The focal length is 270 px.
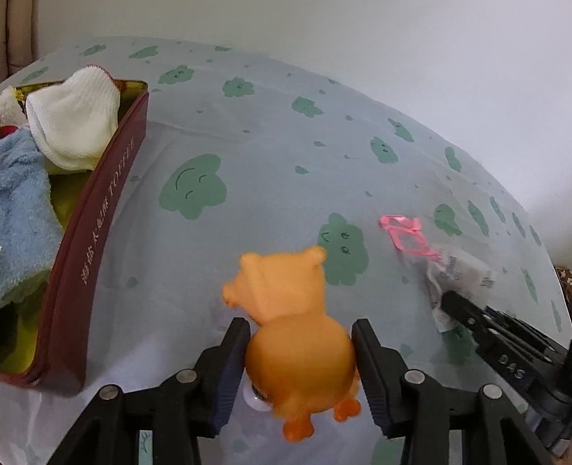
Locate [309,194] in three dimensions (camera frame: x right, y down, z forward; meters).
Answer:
(0.021, -0.033, 0.236)

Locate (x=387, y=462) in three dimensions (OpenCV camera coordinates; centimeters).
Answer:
(5.9, 13.7, 11.1)

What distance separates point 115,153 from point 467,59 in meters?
0.554

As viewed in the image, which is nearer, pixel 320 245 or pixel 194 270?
pixel 194 270

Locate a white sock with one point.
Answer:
(74,123)

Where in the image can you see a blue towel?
[17,211]

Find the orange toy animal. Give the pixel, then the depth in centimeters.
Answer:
(293, 335), 9.8 centimeters

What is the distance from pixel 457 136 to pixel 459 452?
22.07 inches

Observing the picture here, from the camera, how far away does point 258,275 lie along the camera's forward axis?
110 mm

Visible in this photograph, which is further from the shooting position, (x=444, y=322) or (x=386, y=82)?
(x=386, y=82)

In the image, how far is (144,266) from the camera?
14.8 centimetres

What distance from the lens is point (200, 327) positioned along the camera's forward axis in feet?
0.452

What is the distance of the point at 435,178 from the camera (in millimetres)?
348

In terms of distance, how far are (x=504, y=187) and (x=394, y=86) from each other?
379mm

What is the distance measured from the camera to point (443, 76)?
387 millimetres

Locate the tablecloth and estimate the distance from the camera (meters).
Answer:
(260, 145), 0.260 meters

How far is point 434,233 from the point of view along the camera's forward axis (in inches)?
10.40

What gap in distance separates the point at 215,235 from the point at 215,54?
388 mm

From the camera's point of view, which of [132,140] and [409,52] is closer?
[132,140]

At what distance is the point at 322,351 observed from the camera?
94 millimetres

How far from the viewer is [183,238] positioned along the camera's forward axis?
170 mm
